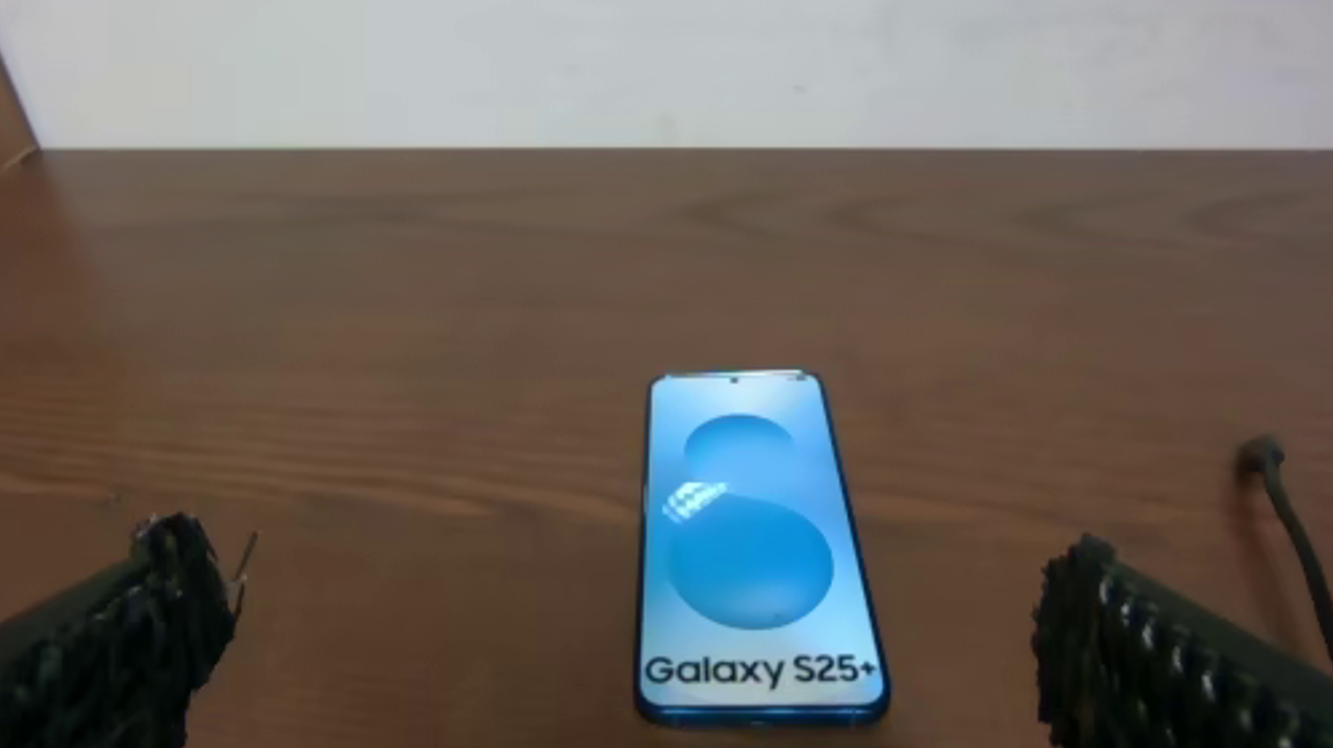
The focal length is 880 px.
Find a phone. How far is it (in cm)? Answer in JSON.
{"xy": [757, 634], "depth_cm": 26.7}
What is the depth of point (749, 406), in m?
0.36
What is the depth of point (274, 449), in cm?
36.2
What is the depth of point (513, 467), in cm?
34.7
